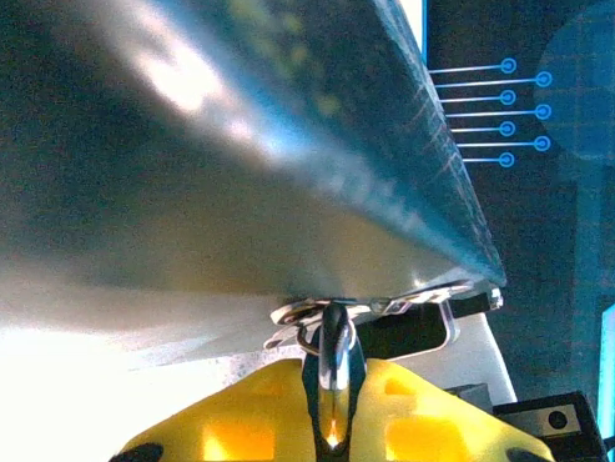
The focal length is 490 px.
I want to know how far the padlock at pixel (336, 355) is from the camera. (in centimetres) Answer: 7.7
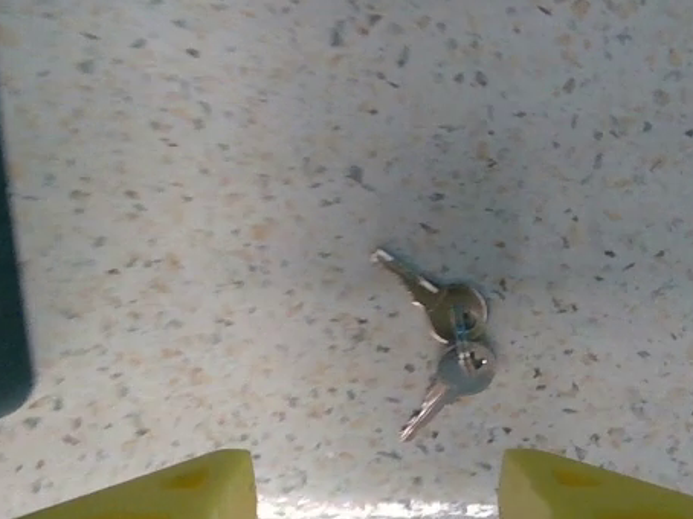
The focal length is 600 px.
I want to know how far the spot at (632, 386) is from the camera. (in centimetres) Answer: 13.4
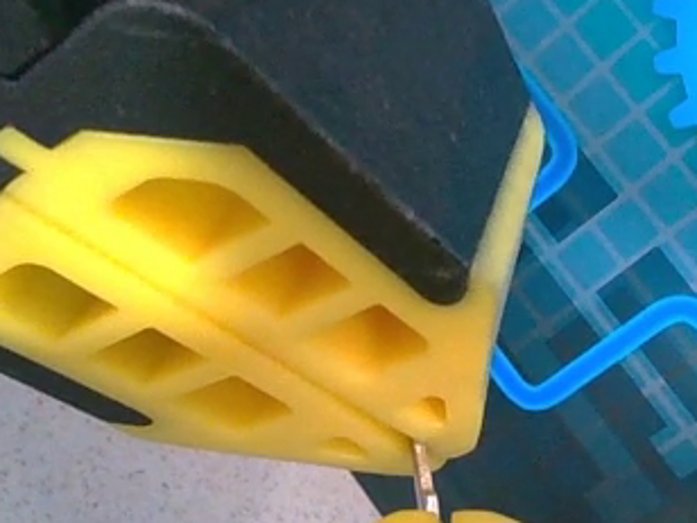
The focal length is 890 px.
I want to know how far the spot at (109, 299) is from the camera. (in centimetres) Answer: 8.4
